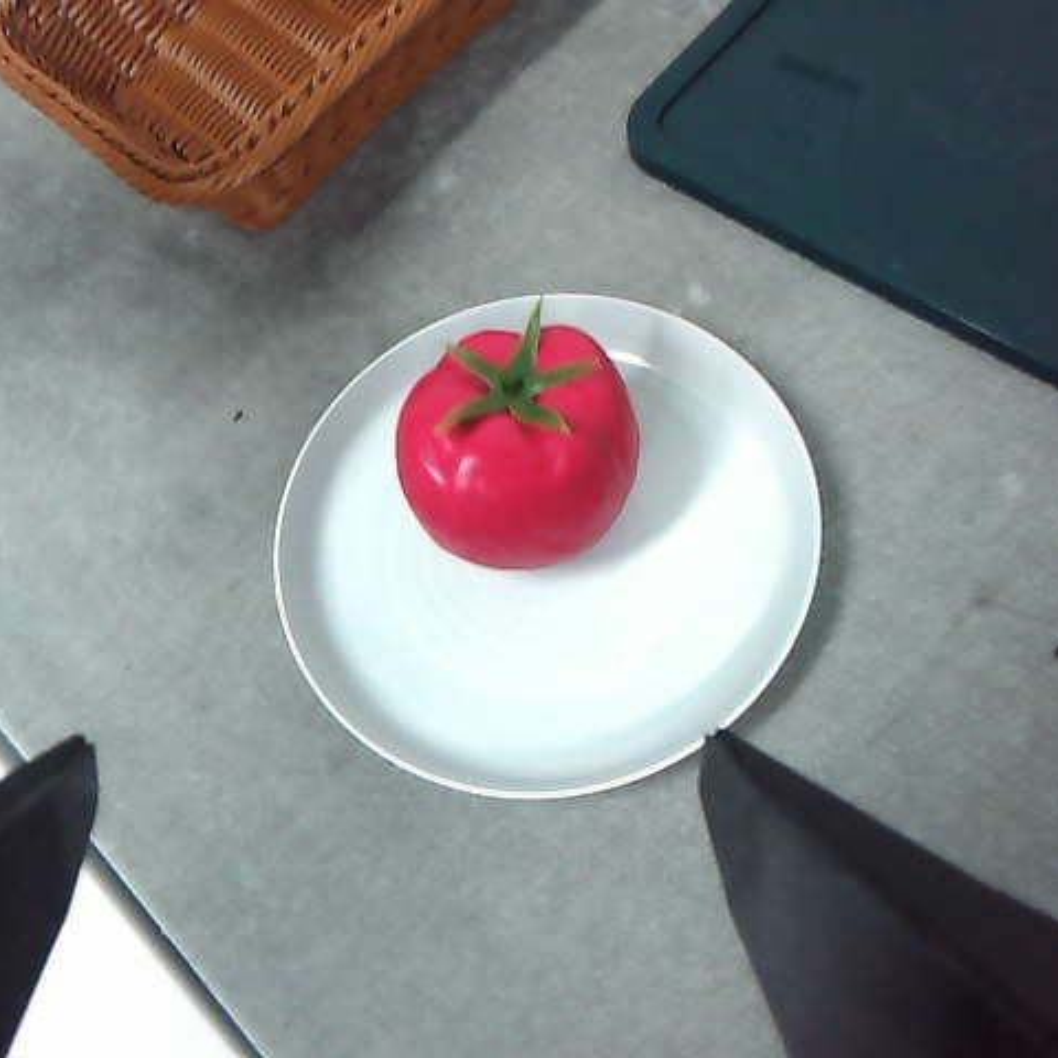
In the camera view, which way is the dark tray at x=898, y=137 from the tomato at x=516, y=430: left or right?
Right.
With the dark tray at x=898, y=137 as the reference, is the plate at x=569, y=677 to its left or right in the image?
Left.
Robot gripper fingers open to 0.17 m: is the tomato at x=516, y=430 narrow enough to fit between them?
Yes.
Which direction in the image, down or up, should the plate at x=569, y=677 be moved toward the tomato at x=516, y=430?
Up.
